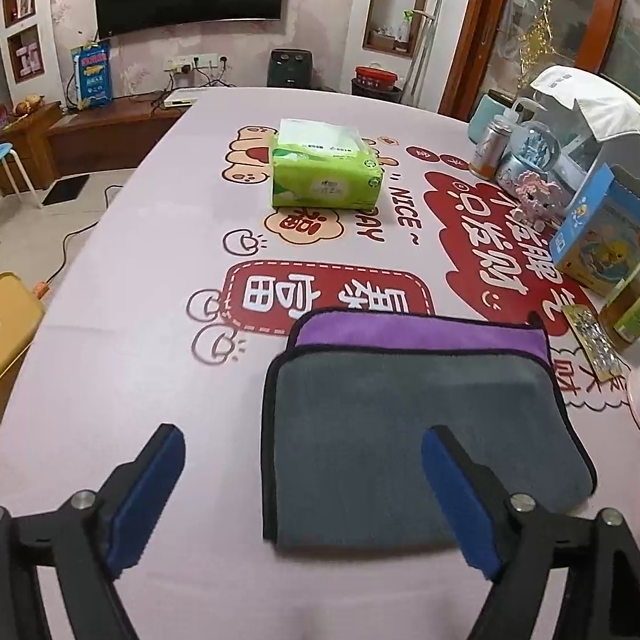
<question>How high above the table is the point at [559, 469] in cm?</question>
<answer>2.2</answer>
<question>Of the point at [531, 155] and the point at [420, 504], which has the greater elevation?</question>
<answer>point at [531, 155]</answer>
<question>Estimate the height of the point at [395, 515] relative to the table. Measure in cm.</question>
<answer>2.4</answer>
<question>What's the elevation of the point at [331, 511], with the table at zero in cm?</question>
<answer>2.7</answer>
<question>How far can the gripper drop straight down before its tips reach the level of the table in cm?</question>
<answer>13.2</answer>
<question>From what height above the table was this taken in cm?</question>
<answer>26.0</answer>
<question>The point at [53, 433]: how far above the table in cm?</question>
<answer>0.0</answer>
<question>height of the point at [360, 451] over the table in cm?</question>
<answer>1.7</answer>
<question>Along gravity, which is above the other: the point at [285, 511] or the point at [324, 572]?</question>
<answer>point at [285, 511]</answer>
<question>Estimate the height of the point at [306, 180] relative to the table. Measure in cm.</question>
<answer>4.3</answer>
